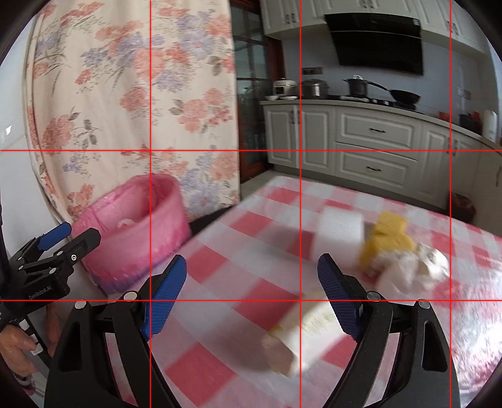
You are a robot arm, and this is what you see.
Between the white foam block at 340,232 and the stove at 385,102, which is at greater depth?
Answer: stove
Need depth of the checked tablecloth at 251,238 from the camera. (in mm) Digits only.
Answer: 305
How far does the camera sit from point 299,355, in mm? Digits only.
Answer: 111
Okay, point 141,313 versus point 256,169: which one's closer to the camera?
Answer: point 141,313
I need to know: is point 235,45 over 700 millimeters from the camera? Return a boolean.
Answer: true
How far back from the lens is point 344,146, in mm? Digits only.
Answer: 1455
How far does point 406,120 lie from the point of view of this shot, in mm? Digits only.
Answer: 986
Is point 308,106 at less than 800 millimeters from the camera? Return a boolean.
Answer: false
